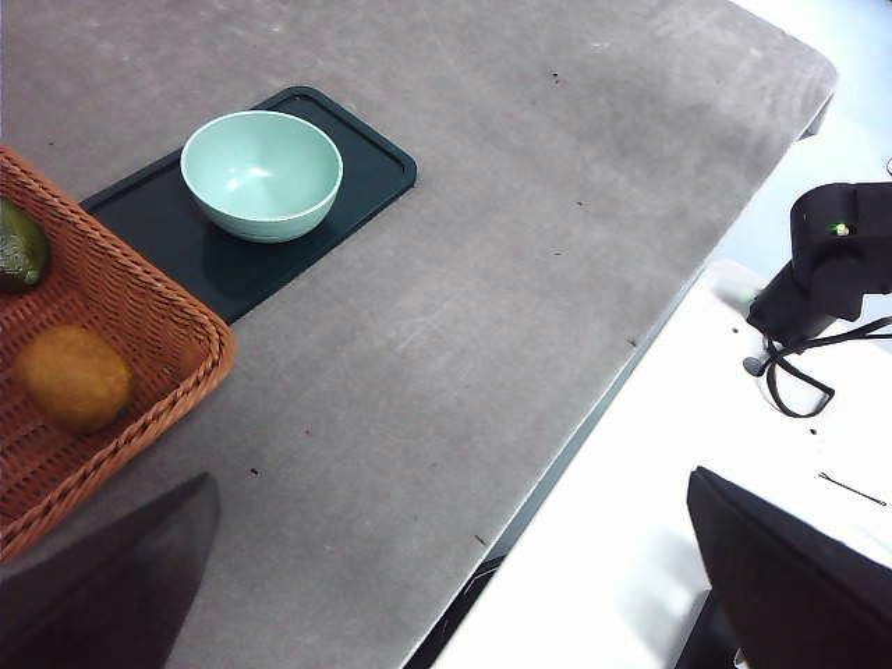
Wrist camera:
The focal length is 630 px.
Prompt: I need the distance between the fingertips and the golden fruit seen at (74,378).
Response: Something like 34.1 centimeters.

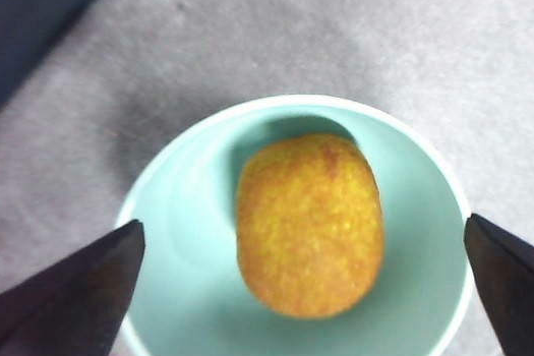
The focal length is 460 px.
Prompt: I need the distance between the fingertips and the orange-brown fruit seen at (309,223).
Response: Something like 3.7 centimeters.

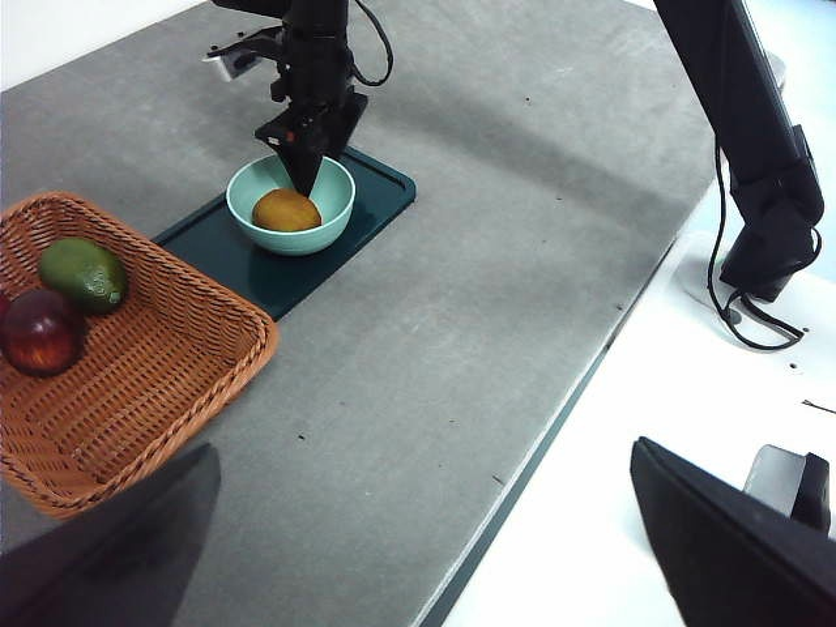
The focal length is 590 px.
Prompt: I need the distance between the fingertips and the dark red fruit seen at (42,333).
Response: Something like 44.0 centimeters.

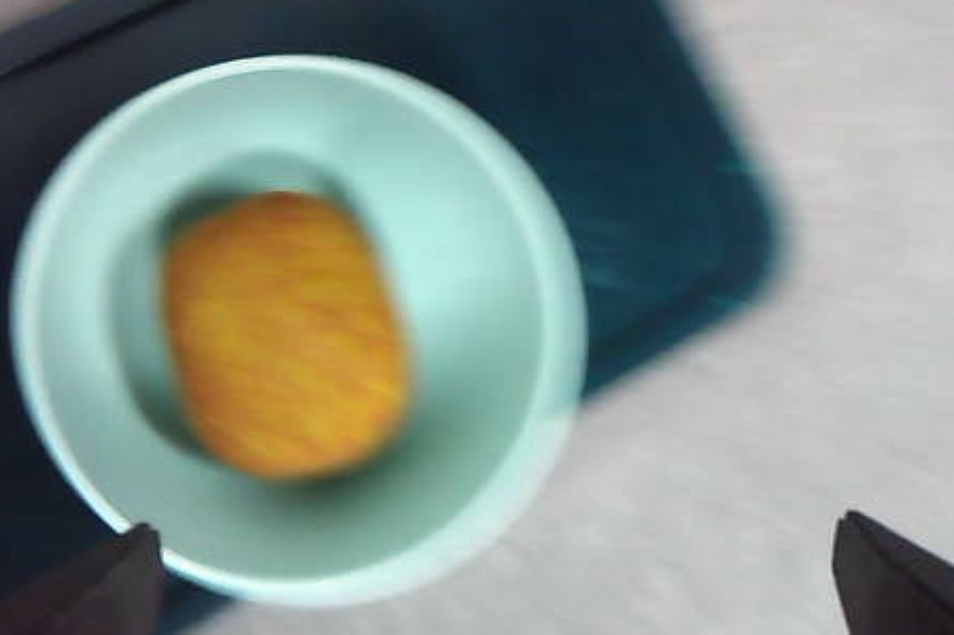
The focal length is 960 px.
Prompt: I need the distance between the fingertips and the dark flat plate seen at (615,58).
Response: Something like 19.9 centimeters.

